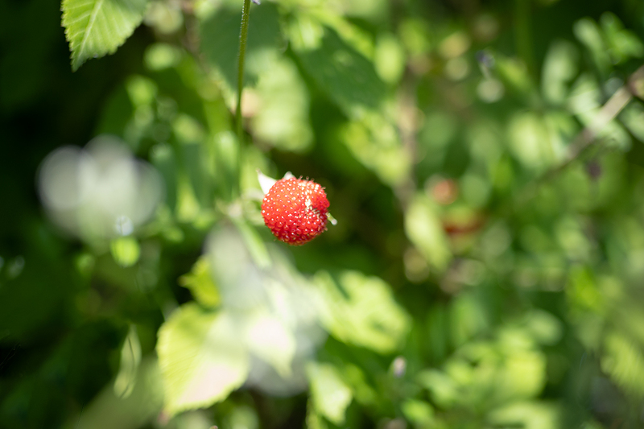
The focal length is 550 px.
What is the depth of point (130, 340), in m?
0.162
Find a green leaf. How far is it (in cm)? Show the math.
Location: (200, 358)
Edge pixels: (194, 408), (204, 311)
Span in pixels = √((204 − 194)² + (408 − 311)²) = 98 px
Physical span ≈ 2.7 cm
Distance from the camera = focal length × physical span ÷ span in pixels = 550 × 2.7 ÷ 98 = 15.2 cm
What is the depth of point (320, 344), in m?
0.168
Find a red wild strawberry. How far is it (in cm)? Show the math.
Location: (295, 210)
Edge pixels: (273, 185), (317, 235)
Span in pixels = √((317 − 273)² + (235 − 185)²) = 67 px
Physical span ≈ 1.6 cm
Distance from the camera = focal length × physical span ÷ span in pixels = 550 × 1.6 ÷ 67 = 13.1 cm
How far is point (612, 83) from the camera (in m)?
0.196
